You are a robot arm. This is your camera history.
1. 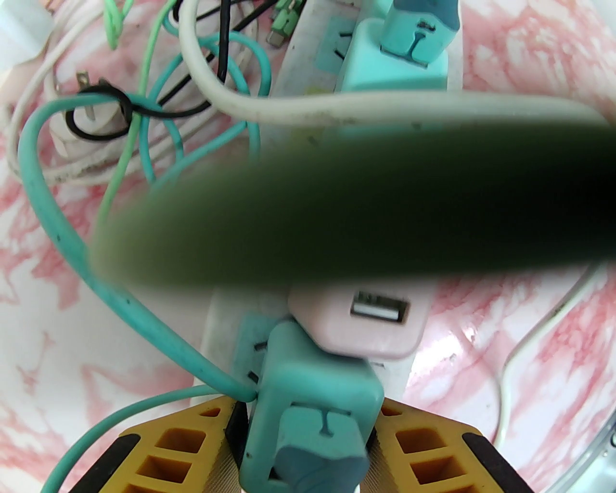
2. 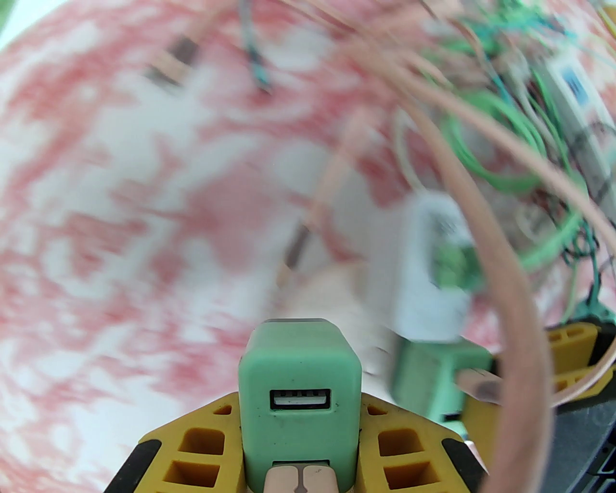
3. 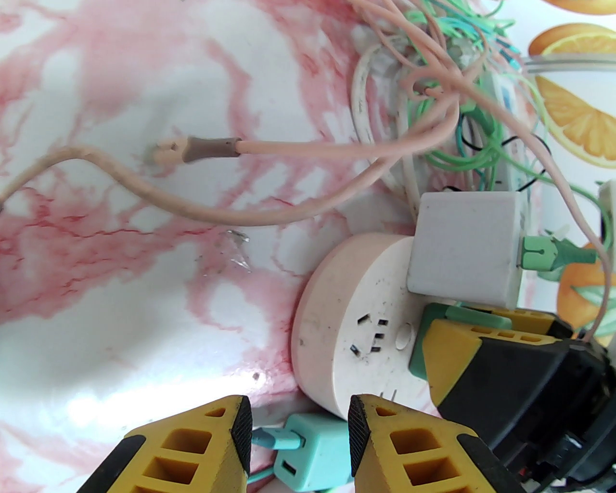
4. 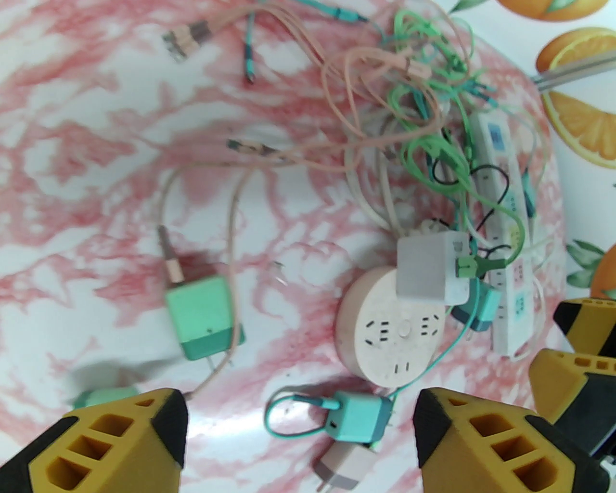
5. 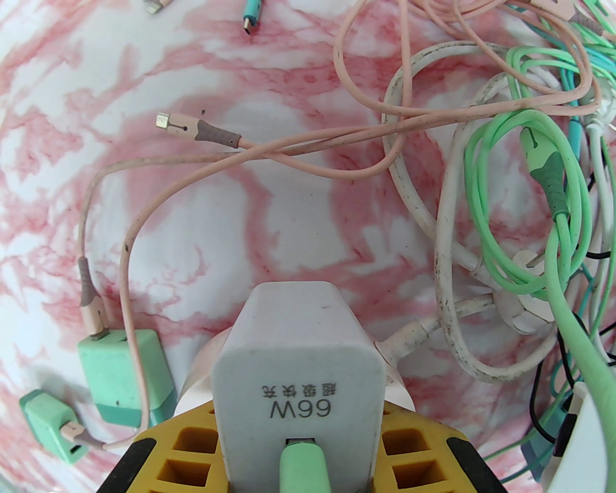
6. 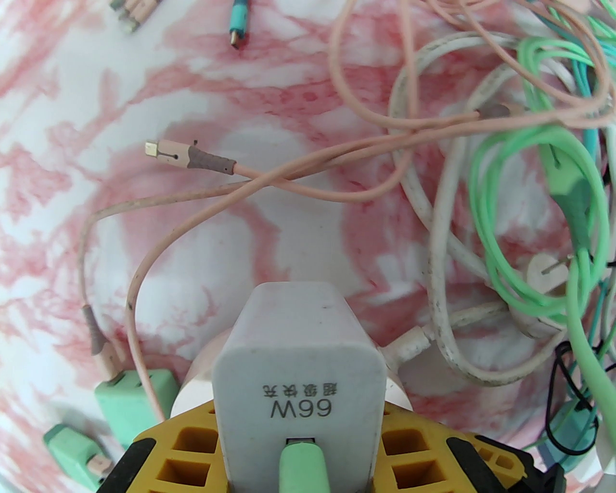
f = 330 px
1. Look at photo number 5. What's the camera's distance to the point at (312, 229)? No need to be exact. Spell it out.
Five inches.
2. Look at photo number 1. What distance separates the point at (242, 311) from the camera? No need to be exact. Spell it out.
Four inches.
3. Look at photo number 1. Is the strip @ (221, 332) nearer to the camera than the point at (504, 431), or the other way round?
The strip @ (221, 332).
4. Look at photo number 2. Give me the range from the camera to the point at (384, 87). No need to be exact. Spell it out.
Seven inches.
